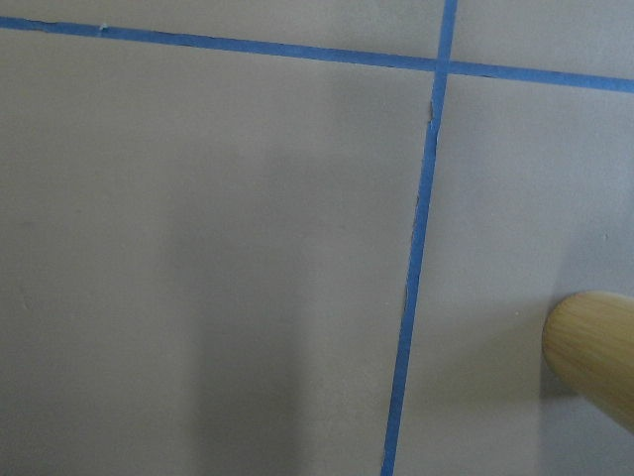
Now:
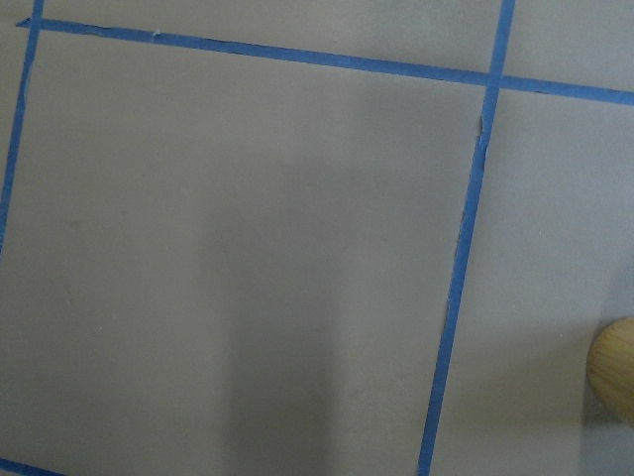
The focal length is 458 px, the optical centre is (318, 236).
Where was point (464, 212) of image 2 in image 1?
[418, 197]
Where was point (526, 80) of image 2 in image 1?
[473, 65]
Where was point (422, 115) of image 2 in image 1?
[374, 102]
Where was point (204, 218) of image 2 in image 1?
[160, 213]
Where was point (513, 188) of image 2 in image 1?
[465, 172]
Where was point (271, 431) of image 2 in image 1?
[238, 424]
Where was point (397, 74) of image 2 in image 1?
[348, 63]
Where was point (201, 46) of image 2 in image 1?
[150, 39]
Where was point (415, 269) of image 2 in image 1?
[373, 255]
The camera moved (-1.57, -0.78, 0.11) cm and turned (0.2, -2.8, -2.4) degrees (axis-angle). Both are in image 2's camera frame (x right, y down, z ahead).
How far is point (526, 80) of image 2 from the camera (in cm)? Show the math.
In image 1: (473, 65)
Lens distortion: small
With the camera's turn undone = (473, 65) rotated by (-0.2, 2.8, 2.4) degrees = (505, 71)
Parallax in x = 505 - 526 = -21 px
Pixels from centre = 505 - 318 = 187 px
Depth = (focal length * move right - pixels from centre * move ahead) / parallax = (458 * (-1.57) - 187 * 0.11) / (-21) = (-719.06 - 20.57) / (-21) = -739.63 / (-21) = 35.2 cm
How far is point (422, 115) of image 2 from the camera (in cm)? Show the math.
In image 1: (374, 102)
Lens distortion: small
With the camera's turn undone = (374, 102) rotated by (-0.2, 2.8, 2.4) degrees = (402, 106)
Parallax in x = 402 - 422 = -20 px
Pixels from centre = 402 - 318 = 84 px
Depth = (focal length * move right - pixels from centre * move ahead) / parallax = (458 * (-1.57) - 84 * 0.11) / (-20) = (-719.06 - 9.24) / (-20) = -728.3 / (-20) = 36.4 cm
